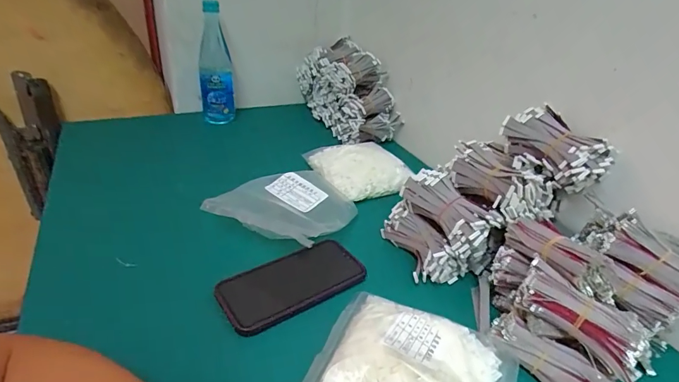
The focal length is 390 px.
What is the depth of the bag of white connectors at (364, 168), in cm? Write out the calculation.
Edges: (303, 154), (412, 174)
Physical size parallel to the image plane ≈ 18.4 cm
Apparent size = √((412 - 303)² + (174 - 154)²) = 111 px
Depth = focal length · physical size / apparent size = 390 · 18.4 / 111 = 64.6 cm
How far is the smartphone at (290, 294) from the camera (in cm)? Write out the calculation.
Edges: (225, 315), (350, 253)
Physical size parallel to the image plane ≈ 15.6 cm
Apparent size = √((350 - 225)² + (315 - 253)²) = 140 px
Depth = focal length · physical size / apparent size = 390 · 15.6 / 140 = 43.5 cm
